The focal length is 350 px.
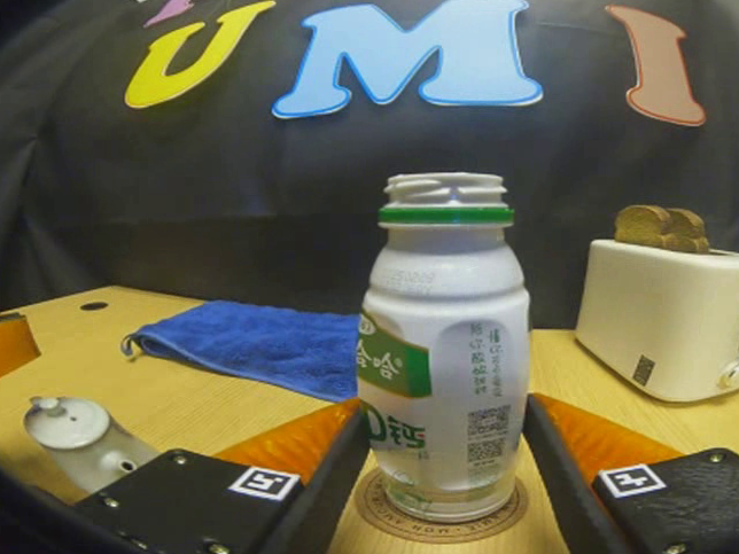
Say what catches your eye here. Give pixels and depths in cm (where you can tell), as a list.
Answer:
- white teapot [85, 443]
- white toaster [682, 315]: 17.7 cm
- round coaster [496, 524]: 11.2 cm
- white water bottle [443, 352]

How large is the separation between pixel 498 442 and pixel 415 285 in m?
0.071

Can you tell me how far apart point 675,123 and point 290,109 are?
552 millimetres

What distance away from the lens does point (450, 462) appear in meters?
0.103

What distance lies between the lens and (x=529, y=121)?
13.79 inches

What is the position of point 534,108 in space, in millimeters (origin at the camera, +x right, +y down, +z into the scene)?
(192, -242, 343)

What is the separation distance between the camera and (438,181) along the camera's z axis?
9.5cm

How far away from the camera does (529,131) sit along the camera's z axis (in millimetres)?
354

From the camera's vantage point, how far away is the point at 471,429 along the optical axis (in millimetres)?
99

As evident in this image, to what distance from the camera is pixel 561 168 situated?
13.98 inches

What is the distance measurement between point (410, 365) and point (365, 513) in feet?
0.364

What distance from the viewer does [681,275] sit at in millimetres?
178

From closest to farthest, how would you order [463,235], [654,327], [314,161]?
[463,235], [654,327], [314,161]

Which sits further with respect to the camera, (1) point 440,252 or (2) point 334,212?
(2) point 334,212

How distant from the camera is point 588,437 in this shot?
86 millimetres

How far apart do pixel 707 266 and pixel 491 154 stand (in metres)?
0.289

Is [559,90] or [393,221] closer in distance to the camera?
[393,221]

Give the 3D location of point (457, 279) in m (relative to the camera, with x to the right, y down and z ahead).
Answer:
(0.024, 0.001, 0.093)
